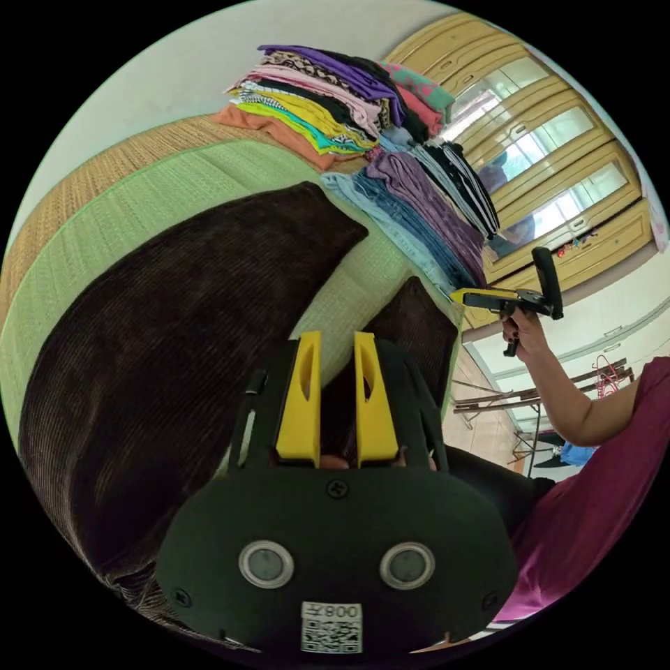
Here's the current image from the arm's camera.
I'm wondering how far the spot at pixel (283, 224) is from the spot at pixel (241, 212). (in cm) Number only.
8.8
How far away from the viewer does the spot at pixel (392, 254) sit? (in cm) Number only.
48.6
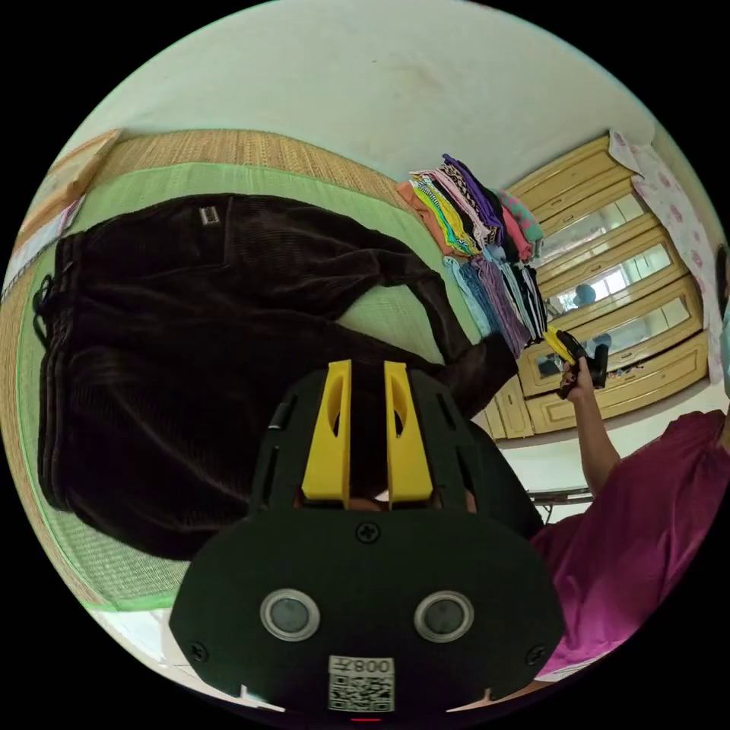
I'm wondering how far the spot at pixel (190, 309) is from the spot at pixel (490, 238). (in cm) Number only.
128.8
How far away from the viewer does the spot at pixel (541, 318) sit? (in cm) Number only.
103.6
